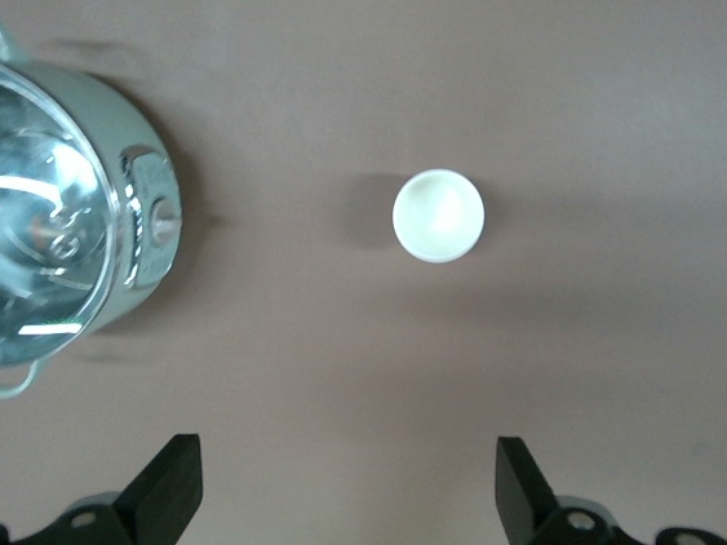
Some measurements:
estimated depth of the point at (65, 379):
0.56 m.
depth to the point at (177, 154):
0.50 m.
nearest pick (the point at (685, 304), the point at (31, 116)):
The point at (31, 116).
sensor-to-point at (350, 358) distance:
0.55 m.
